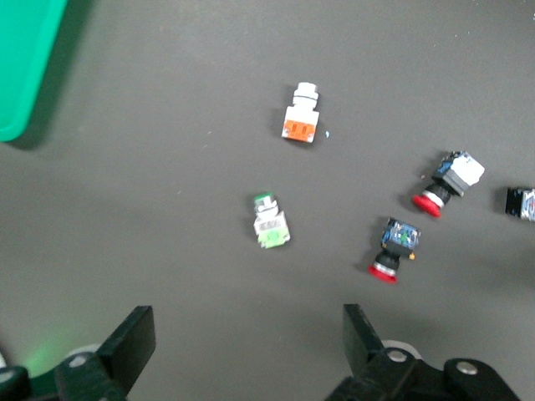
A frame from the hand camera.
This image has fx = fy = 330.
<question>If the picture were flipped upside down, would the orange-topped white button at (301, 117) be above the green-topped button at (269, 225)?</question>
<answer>no</answer>
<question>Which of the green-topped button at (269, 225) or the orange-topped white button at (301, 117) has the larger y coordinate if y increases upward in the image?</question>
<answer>the orange-topped white button</answer>
